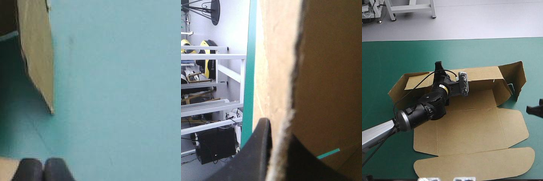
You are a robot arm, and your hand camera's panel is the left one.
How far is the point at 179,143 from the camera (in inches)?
13.46

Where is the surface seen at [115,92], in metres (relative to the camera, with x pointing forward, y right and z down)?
(0.364, 0.022, 0.002)

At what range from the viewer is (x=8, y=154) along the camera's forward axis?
0.335 metres

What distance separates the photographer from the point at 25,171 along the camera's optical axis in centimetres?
10.5

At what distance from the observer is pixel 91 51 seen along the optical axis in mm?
383

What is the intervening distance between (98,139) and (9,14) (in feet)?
0.439

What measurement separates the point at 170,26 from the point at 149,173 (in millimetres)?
147

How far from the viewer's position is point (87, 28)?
39.5cm

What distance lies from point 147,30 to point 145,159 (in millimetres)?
130

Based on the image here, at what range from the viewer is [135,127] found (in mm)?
348

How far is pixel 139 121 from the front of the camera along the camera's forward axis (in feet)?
1.153

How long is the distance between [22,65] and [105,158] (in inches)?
4.65

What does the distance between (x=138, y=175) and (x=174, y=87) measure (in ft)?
0.287

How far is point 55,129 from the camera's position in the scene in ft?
1.138

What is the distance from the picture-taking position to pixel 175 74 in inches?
14.67

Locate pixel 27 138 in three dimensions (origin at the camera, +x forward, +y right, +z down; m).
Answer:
(0.342, -0.055, 0.042)

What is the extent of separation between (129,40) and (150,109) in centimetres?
7.4

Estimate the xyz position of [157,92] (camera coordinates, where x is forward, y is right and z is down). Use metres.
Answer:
(0.364, 0.059, 0.002)
